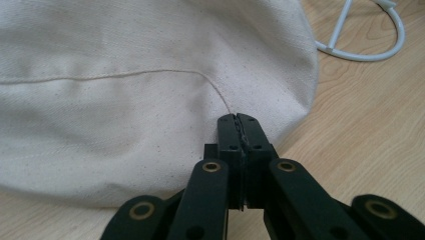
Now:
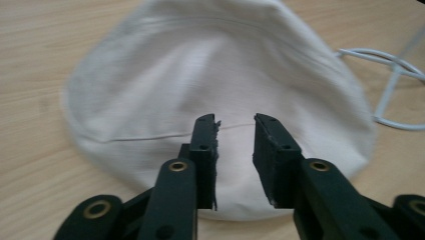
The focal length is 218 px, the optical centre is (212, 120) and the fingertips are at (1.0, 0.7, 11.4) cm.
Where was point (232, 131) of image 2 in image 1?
[130, 80]
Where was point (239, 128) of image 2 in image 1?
[141, 76]
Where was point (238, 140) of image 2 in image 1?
[138, 92]
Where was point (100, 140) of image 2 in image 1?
out of view
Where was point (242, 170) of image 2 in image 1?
[139, 133]
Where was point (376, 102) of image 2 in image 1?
[329, 32]
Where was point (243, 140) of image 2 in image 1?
[146, 92]
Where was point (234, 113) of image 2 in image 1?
[132, 55]
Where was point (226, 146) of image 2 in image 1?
[120, 100]
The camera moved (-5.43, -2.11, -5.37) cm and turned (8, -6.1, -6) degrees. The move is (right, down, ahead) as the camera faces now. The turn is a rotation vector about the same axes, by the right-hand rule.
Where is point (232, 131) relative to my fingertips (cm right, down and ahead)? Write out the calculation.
Match in image 1: (130, 80)
Lens distortion: small
Corrected for the turn = (130, 80) rotated by (-8, 6.1, 6) degrees = (160, 105)
Parallax in x = 160 - 232 = -72 px
Pixels from centre = 160 - 212 = -52 px
Depth = (focal length × move right - pixels from centre × move ahead) / parallax = (218 × (-5.43) - (-52) × (-5.37)) / (-72) = (-1183.74 - 279.24) / (-72) = -1462.98 / (-72) = 20.3 cm
Right of the camera = (x - centre x) × depth / focal length = (232 - 212) × 20.3 / 218 = 1.9 cm
Down from the camera = (y - centre y) × depth / focal length = (131 - 120) × 20.3 / 218 = 1.0 cm
From the fingertips = (right, down, depth) - fingertips = (1.9, 1.0, 20.3) - (1.0, 0.7, 11.4) = (0.9, 0.3, 8.9) cm
Would the fingertips close on that exact spot? no
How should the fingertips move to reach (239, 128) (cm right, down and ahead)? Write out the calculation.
Match in image 1: (141, 76)
Lens distortion: small
Corrected for the turn = (141, 76) rotated by (-8, 6.1, 6) degrees = (170, 102)
Parallax in x = 170 - 239 = -69 px
Pixels from centre = 170 - 212 = -42 px
Depth = (focal length × move right - pixels from centre × move ahead) / parallax = (218 × (-5.43) - (-42) × (-5.37)) / (-69) = (-1183.74 - 225.54) / (-69) = -1409.28 / (-69) = 20.4 cm
Right of the camera = (x - centre x) × depth / focal length = (239 - 212) × 20.4 / 218 = 2.5 cm
Down from the camera = (y - centre y) × depth / focal length = (128 - 120) × 20.4 / 218 = 0.7 cm
From the fingertips = (right, down, depth) - fingertips = (2.5, 0.7, 20.4) - (1.0, 0.7, 11.4) = (1.5, 0.0, 9.0) cm
Would the fingertips close on that exact spot? no
